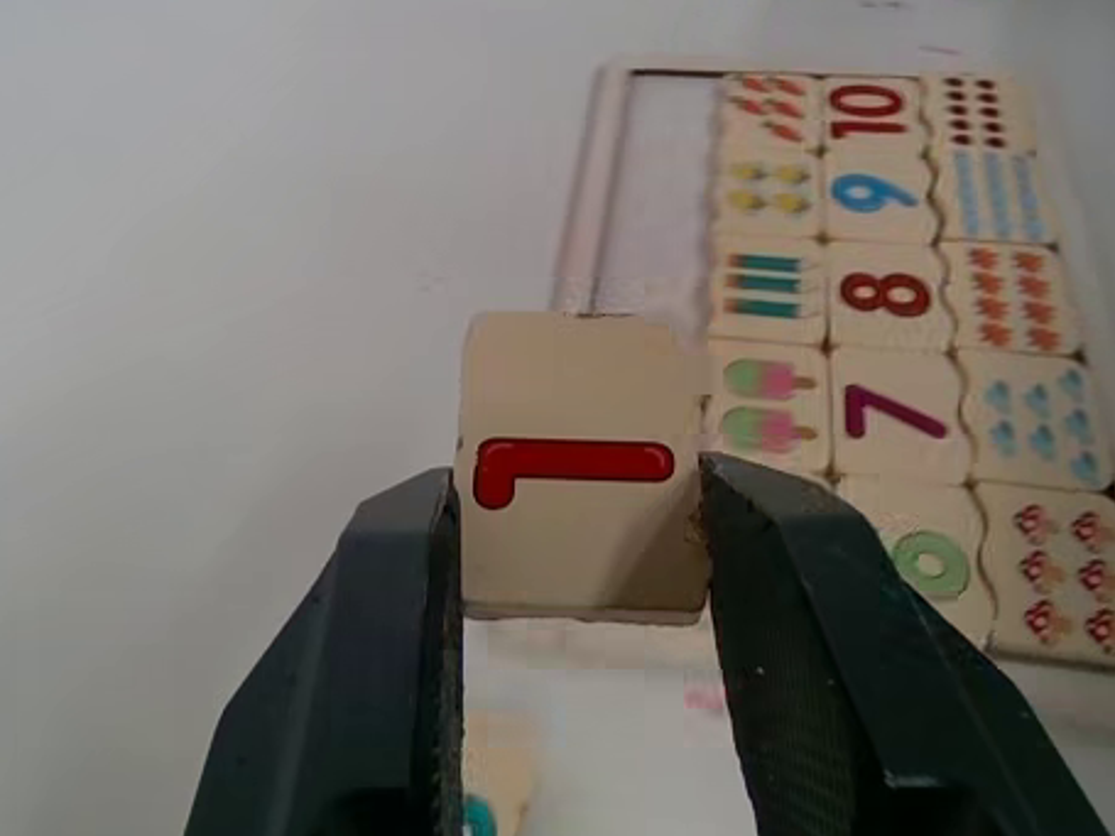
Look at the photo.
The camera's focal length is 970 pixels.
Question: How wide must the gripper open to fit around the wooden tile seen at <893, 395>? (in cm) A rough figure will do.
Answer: 3 cm

